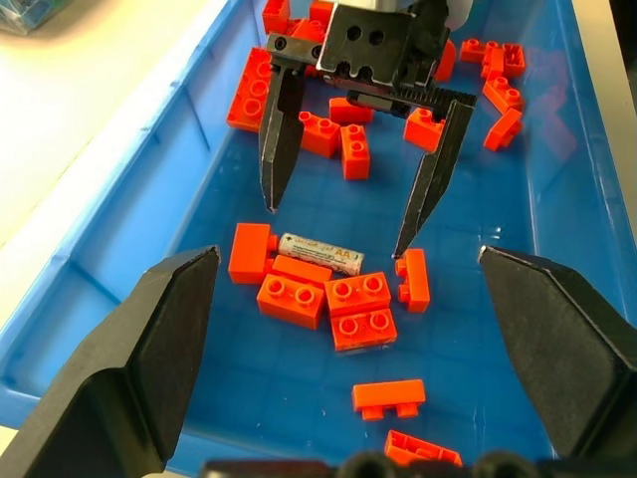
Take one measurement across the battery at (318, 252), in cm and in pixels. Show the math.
Actual size ≈ 4.4 cm
Endpoints: (280, 242), (360, 265)
Size in the image = sqrt((360 - 280)^2 + (265 - 242)^2) = 83 px
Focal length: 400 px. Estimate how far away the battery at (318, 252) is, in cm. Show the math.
Depth = focal length * actual size / size in the image = 400 * 4.4 / 83 = 21.2 cm
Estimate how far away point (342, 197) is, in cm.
23.9
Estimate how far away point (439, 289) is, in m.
0.206
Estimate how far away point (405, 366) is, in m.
0.184
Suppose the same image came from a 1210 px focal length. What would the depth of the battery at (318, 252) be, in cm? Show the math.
Depth = focal length * actual size / size in the image = 1210 * 4.4 / 83 = 64.1 cm
